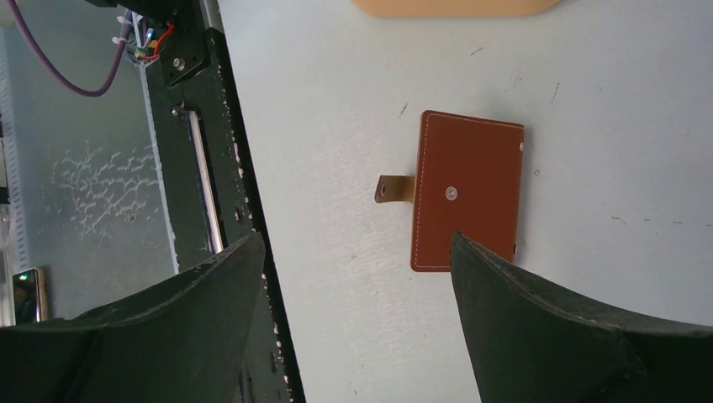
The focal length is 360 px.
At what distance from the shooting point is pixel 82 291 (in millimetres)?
500

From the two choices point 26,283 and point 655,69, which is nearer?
point 655,69

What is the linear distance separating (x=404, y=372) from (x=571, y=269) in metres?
0.151

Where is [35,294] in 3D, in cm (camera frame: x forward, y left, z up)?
(53.7, 48.5, -13.9)

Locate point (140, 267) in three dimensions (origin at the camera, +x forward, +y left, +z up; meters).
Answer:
(0.444, 0.270, -0.081)

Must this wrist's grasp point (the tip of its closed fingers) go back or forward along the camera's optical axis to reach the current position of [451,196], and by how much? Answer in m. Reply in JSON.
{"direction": "forward", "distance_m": 0.100}

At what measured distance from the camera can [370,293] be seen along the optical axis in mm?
312

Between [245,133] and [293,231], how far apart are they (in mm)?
120

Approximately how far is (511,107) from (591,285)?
0.136 metres

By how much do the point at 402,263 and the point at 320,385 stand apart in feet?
0.462

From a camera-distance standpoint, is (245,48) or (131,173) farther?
(131,173)

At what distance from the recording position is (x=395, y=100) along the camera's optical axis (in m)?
0.309

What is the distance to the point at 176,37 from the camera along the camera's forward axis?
42.3 centimetres

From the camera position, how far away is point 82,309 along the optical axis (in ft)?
1.633

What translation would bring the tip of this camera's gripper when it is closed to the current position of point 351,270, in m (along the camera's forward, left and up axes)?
(0.172, 0.005, -0.044)

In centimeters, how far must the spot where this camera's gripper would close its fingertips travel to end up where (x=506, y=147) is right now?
15.5

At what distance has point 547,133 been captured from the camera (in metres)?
0.256

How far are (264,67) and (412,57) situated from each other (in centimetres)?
16.1

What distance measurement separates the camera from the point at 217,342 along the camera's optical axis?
10.0 centimetres

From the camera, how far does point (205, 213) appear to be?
0.398m

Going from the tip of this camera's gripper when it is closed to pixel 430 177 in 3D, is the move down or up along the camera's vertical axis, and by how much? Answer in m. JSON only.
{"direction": "up", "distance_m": 0.033}

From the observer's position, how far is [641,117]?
0.232 meters

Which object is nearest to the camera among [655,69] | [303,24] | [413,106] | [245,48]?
[655,69]

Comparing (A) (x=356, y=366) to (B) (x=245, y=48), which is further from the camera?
(B) (x=245, y=48)

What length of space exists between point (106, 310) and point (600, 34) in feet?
1.008

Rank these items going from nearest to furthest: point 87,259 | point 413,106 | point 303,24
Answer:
point 413,106
point 303,24
point 87,259

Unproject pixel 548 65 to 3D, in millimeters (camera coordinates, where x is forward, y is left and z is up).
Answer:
(257, -135, 98)
